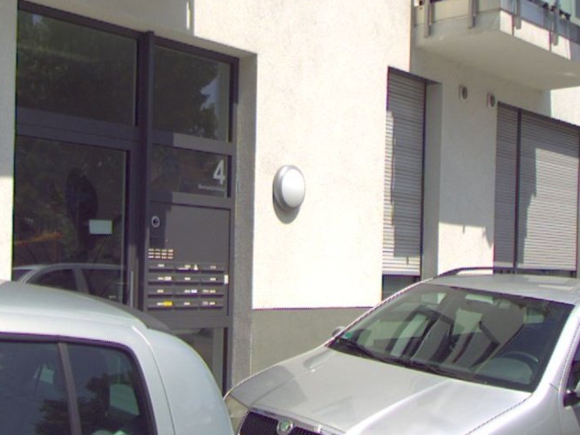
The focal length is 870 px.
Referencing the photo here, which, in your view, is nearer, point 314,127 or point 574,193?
point 314,127

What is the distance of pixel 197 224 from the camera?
7267mm

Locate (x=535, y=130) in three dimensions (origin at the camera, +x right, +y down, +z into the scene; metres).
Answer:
(3.17, -1.08, 12.09)

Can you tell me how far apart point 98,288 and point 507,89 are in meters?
8.93

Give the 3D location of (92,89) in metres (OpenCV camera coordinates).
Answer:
(-2.34, -1.46, 10.15)

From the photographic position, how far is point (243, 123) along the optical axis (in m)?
7.69

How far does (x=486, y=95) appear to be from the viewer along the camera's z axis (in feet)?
35.0

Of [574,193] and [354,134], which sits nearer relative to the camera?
[354,134]

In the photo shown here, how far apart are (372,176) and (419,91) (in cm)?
151

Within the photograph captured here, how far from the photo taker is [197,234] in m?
7.25

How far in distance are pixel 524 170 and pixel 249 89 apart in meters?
5.36

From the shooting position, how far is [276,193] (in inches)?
304

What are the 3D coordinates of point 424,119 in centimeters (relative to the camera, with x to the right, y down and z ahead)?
(144, -102, 998)

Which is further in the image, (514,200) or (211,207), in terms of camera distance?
(514,200)

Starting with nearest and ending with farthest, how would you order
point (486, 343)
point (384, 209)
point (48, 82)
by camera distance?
point (486, 343)
point (384, 209)
point (48, 82)

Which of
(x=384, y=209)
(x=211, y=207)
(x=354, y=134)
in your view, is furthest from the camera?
(x=384, y=209)

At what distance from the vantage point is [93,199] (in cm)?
870

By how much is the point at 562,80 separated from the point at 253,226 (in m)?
5.70

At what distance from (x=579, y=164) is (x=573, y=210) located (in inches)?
25.6

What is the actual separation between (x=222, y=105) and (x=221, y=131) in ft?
0.73

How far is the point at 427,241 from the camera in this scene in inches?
392

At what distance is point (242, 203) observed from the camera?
25.1 ft

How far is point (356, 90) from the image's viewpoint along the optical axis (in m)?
8.65
